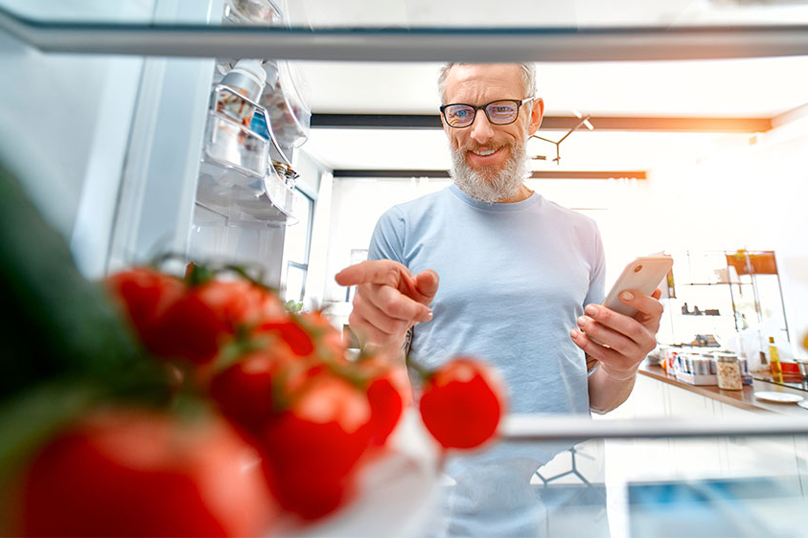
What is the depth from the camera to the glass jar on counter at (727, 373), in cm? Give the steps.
Edge pixels: (727, 352), (731, 390)
True size parallel to the image plane ≈ 19.2 cm
Size in the image = √((731 - 727)² + (390 - 352)²) = 38 px
Focal length ≈ 380 px
Depth = focal length × true size / size in the image = 380 × 19.2 / 38 = 192.0 cm
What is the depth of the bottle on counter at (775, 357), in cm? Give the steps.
Edge pixels: (770, 336), (777, 373)
True size parallel to the image plane ≈ 21.5 cm
Size in the image = √((777 - 770)² + (373 - 336)²) = 38 px
Depth = focal length × true size / size in the image = 380 × 21.5 / 38 = 215.0 cm
